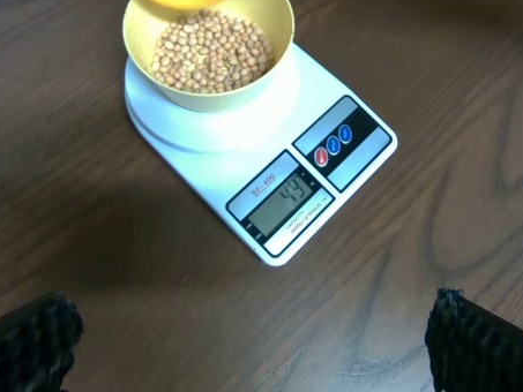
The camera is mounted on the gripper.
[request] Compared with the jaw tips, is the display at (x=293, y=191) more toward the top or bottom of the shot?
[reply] The display at (x=293, y=191) is nearer the top of the shot than the jaw tips.
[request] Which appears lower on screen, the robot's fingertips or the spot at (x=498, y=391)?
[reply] The spot at (x=498, y=391) is lower in the frame.
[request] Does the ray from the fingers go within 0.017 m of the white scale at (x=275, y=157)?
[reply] nope
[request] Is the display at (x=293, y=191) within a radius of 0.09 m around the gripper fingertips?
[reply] nope
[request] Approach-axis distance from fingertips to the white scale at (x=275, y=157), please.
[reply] It's 20.2 cm.
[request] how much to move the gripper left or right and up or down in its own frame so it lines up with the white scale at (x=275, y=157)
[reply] Move 1.5 cm right and 3.7 cm down.
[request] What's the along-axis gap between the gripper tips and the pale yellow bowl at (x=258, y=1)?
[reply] 25.3 cm more.
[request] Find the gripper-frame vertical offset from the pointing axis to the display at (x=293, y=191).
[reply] It's 5.9 cm down.
